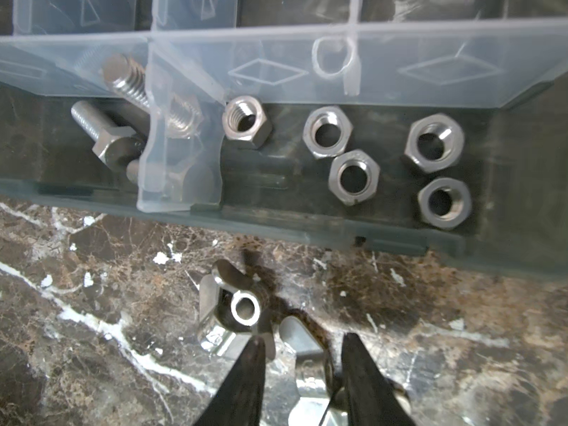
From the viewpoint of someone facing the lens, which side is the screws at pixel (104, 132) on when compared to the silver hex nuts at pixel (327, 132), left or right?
right
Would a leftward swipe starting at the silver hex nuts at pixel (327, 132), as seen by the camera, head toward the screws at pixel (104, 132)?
yes
